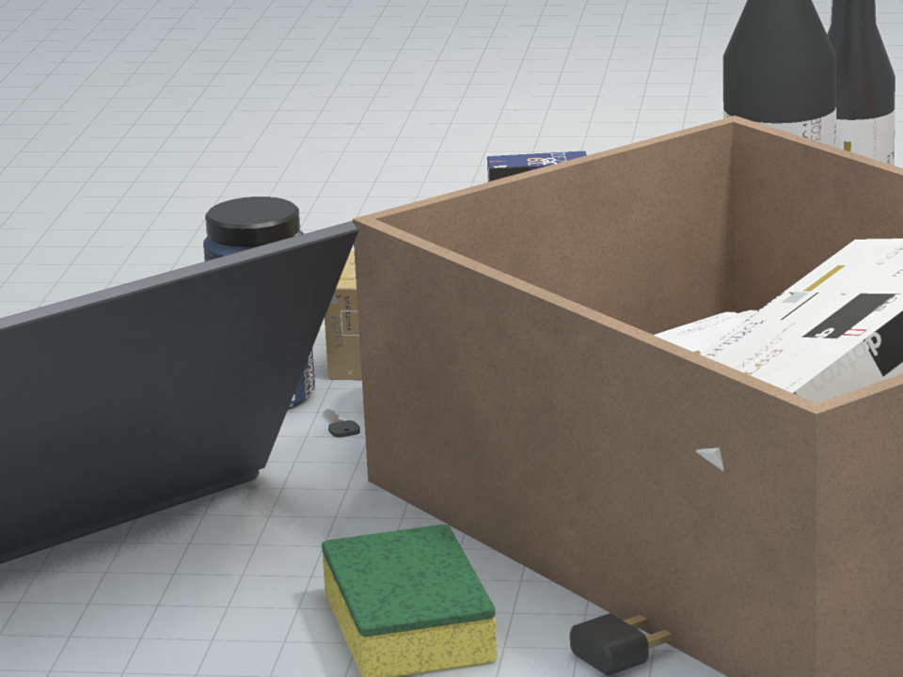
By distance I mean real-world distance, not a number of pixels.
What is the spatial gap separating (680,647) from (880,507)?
6.09 inches

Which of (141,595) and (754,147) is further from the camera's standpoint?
(754,147)

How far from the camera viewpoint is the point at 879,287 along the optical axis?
1517 mm

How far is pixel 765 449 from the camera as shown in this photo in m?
1.391

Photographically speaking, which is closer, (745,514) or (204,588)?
(745,514)

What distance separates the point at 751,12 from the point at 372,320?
0.377 m

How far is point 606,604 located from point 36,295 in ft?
2.202

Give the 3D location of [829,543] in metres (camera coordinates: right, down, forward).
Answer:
(0.186, 0.101, 1.383)

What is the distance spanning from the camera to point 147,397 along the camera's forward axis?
1.582 m

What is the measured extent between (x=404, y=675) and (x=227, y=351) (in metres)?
0.229

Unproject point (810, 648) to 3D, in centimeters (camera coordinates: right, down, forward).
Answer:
(17.9, 15.5, 140.1)

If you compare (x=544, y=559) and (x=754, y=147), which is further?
(x=754, y=147)

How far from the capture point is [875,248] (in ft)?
5.194

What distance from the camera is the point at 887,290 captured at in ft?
4.939

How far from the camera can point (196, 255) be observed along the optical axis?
212.5cm

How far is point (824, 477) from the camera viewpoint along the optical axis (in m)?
1.367

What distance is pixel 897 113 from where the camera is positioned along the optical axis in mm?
2386
